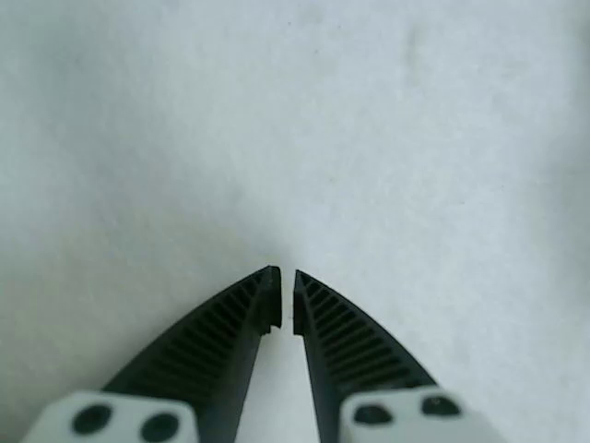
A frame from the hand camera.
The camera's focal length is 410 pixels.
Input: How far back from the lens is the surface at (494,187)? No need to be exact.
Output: 14 centimetres
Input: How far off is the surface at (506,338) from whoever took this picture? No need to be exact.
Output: 14 centimetres
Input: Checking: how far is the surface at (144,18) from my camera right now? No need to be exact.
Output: 14 centimetres
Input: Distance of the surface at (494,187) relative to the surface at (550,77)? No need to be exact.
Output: 4 centimetres
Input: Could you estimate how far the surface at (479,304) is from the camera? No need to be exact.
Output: 14 centimetres
